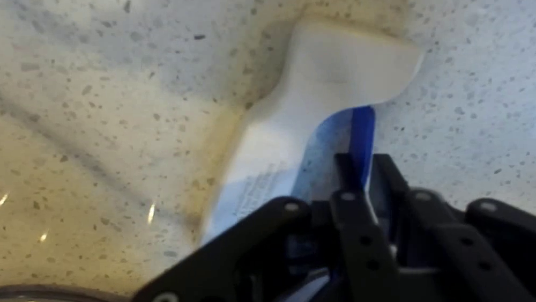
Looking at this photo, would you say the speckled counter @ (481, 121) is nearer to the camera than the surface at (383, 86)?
no
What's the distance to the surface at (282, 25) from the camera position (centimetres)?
Around 14.3 centimetres.
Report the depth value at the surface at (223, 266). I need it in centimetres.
9.6 centimetres.
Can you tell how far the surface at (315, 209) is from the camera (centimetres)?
Estimated at 12.9 centimetres.
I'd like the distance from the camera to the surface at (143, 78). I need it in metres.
Roughly 0.148 metres from the viewpoint.
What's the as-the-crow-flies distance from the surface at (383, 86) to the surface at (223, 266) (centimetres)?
Roughly 9.3 centimetres in a straight line.
